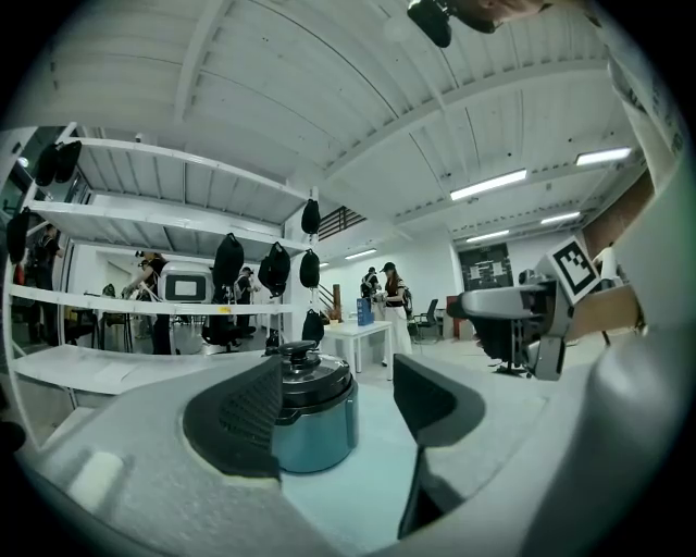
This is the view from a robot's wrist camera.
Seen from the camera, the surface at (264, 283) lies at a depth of 0.86 m.
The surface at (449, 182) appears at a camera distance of 2.32 m.
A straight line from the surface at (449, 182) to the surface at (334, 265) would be 4.49 m long.
